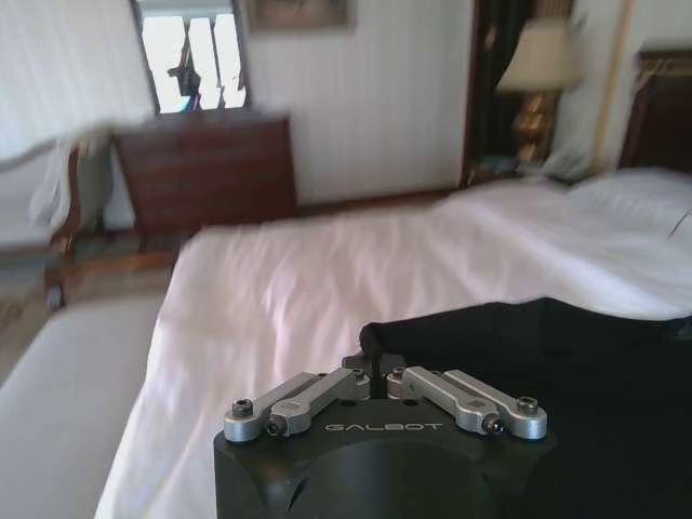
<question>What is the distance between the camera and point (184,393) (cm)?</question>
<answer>83.9 cm.</answer>
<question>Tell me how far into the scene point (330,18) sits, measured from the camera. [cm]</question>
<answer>309.2 cm.</answer>
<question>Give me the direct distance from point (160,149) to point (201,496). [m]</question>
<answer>2.600 m.</answer>
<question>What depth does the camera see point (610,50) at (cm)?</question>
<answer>211.9 cm.</answer>
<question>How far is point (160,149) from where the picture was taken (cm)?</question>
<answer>277.6 cm.</answer>
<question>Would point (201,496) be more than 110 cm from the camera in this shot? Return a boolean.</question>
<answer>False</answer>
